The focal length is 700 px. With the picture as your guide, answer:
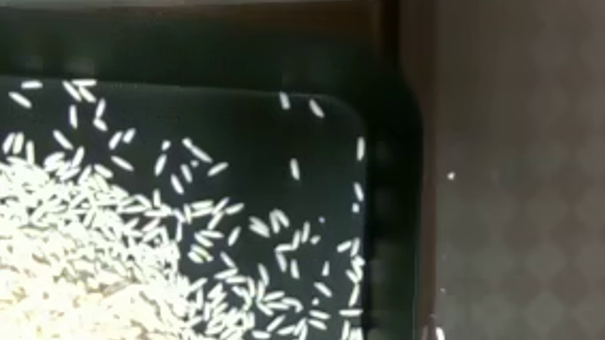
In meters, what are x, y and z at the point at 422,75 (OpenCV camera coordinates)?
(0.039, -0.030, 0.227)

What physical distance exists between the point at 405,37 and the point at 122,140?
0.310 feet

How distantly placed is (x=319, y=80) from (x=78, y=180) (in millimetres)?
80

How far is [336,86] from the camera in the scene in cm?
22.1

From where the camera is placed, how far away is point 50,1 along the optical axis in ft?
0.722

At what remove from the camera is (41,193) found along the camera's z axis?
222mm

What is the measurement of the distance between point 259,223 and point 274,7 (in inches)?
2.68

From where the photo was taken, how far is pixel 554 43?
0.752ft

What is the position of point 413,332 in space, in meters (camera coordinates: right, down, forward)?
(0.035, 0.051, 0.214)

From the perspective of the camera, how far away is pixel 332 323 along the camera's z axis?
0.222 m

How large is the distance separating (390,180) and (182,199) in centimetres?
6.5

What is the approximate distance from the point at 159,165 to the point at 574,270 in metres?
0.140

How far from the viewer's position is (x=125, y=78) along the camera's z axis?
0.735ft

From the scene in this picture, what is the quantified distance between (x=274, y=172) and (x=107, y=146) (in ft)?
0.168

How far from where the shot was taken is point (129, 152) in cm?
22.4

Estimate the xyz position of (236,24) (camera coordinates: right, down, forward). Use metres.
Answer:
(-0.020, -0.045, 0.225)

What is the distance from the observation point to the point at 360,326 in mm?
222

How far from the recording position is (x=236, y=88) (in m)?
0.225
